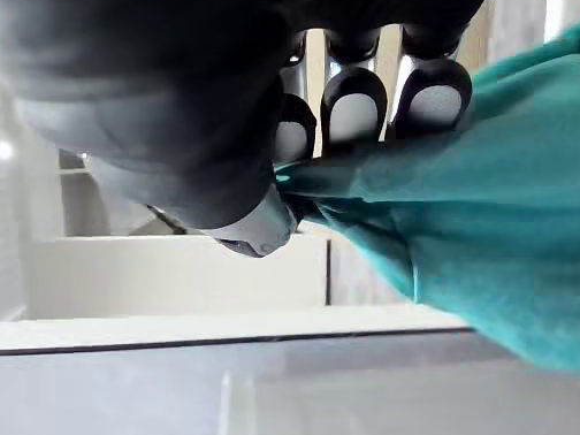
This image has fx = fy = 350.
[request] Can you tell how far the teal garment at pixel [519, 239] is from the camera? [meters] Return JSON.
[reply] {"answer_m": 0.098}
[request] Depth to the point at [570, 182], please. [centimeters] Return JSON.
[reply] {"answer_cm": 9.4}
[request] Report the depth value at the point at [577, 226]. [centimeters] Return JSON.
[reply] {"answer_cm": 9.6}
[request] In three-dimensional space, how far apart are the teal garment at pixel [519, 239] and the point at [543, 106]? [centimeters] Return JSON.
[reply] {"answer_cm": 3.9}
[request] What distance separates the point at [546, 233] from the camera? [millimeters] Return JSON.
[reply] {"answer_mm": 97}
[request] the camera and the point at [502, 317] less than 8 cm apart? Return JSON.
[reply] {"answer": false}
